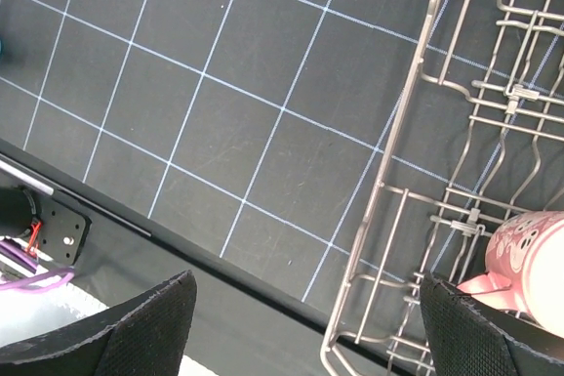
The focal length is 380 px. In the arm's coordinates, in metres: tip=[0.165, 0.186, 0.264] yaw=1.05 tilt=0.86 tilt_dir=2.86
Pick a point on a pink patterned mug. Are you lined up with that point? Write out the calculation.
Pink patterned mug: at (553, 263)
Spot straight below the gripper: (375, 241)
Gap right in the image ≈ 0.126 m
Gap up in the image ≈ -0.004 m
Image right, in the arm's axes = (cos(yaw), sin(yaw)) = (cos(1.05), sin(1.05)) = (0.498, 0.867)
Image up, in the arm's axes = (-sin(yaw), cos(yaw)) = (-0.867, 0.498)
Move = gap right × image right + gap up × image up = 0.126 × (0.498, 0.867) + (-0.004) × (-0.867, 0.498) = (0.066, 0.107) m
Goal = tip + move = (0.165, 0.186) + (0.066, 0.107) = (0.231, 0.293) m
Length of the move = √(0.066² + 0.107²) = 0.126 m
Lined up (within 0.02 m)? 0.126 ≥ 0.02, so no
